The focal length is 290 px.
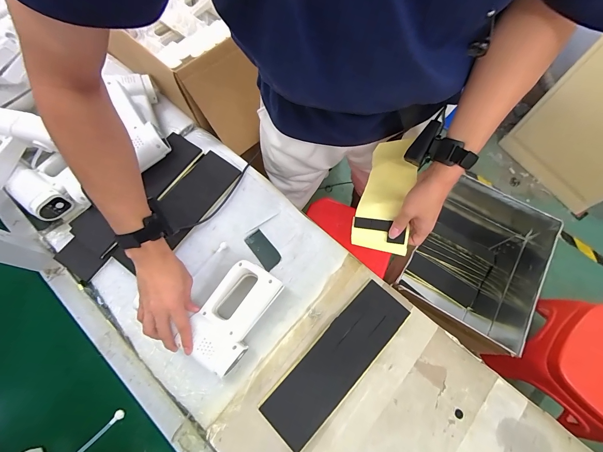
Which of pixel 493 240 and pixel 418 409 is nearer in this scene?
pixel 418 409

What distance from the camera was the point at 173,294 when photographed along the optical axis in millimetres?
432

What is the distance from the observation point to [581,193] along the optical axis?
1.261 meters

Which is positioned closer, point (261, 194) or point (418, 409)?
point (418, 409)

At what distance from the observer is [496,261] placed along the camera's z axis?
1252 millimetres

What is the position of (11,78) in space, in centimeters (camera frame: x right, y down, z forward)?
(-60.1, -30.5, 59.6)

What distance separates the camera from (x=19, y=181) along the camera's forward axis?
0.598 m

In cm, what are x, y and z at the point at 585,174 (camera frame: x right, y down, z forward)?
(122.2, -22.4, 124.0)

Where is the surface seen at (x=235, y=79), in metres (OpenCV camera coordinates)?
(-0.153, -0.336, 0.663)

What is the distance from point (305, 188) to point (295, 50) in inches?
20.13

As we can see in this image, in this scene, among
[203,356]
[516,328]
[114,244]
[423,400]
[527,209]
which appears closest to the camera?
[203,356]

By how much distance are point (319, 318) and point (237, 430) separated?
0.226 metres

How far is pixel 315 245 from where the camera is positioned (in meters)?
0.591

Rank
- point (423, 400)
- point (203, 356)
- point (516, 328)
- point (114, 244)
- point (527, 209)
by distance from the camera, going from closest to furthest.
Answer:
point (203, 356)
point (423, 400)
point (114, 244)
point (516, 328)
point (527, 209)

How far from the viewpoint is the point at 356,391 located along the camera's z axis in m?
0.494

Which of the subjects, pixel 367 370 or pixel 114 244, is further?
pixel 114 244

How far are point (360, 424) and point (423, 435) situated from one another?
4.22 inches

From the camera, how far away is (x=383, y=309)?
2.893 feet

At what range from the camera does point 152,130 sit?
0.592m

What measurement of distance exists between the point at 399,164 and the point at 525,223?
969 mm

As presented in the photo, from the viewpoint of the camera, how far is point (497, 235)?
1.230m

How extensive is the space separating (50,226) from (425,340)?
79.7cm

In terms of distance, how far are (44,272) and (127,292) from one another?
7.19 inches
